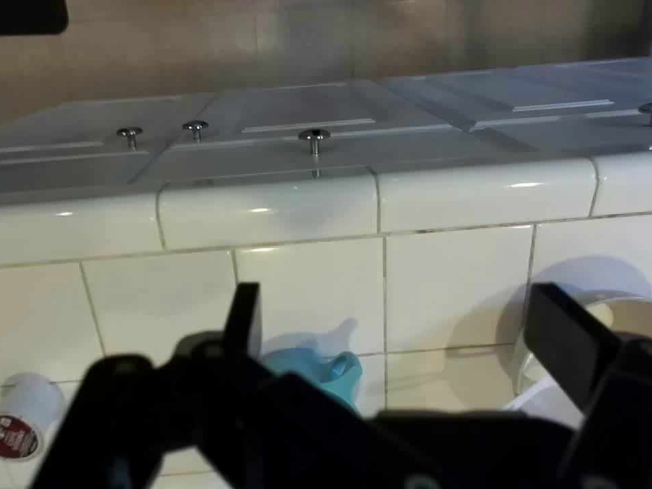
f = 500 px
What's the range from the camera to the tiled counter near (308, 291)? Roughly is fine. Use a full sentence. -> In camera coordinates, the tiled counter near (308, 291) has a depth of 379 millimeters.
What's the range from the camera to the point at (404, 30)? Roughly is fine. Use a full sentence. -> In camera coordinates, the point at (404, 30) has a depth of 1121 millimeters.
What's the range from the camera to the point at (625, 205)? Roughly is fine. Use a full sentence. -> In camera coordinates, the point at (625, 205) has a depth of 373 millimeters.
